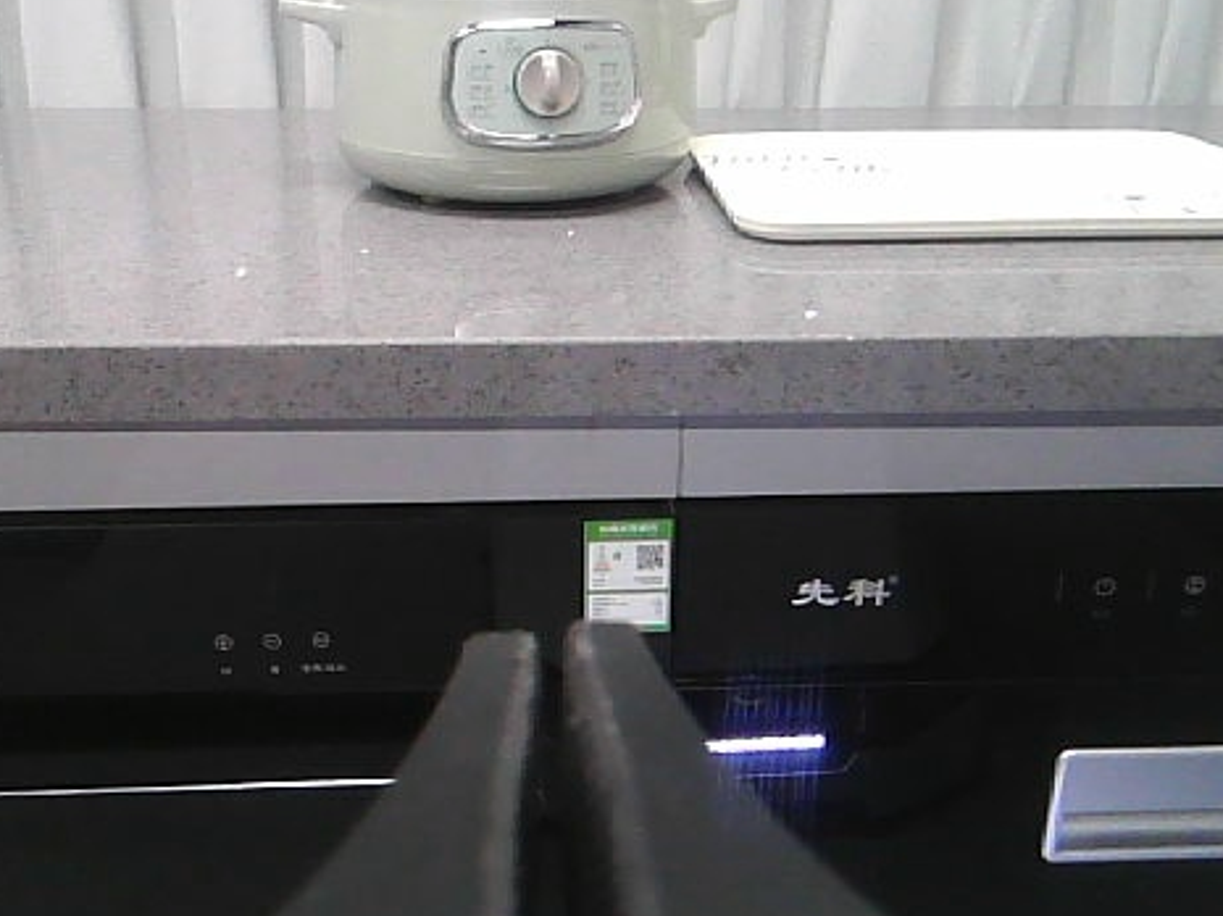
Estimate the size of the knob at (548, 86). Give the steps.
Actual span: about 3.9 cm
Endpoints: (548, 48), (548, 117)
Apparent span = 117 - 48 = 69 px
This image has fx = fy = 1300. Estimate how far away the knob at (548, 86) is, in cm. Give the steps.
Depth = focal length * actual span / apparent span = 1300 * 3.9 / 69 = 73.5 cm
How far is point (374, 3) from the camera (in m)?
0.787
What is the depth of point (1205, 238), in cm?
76.3
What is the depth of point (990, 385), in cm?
61.4
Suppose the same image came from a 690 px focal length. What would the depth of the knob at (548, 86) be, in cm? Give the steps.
Depth = focal length * actual span / apparent span = 690 * 3.9 / 69 = 39.0 cm
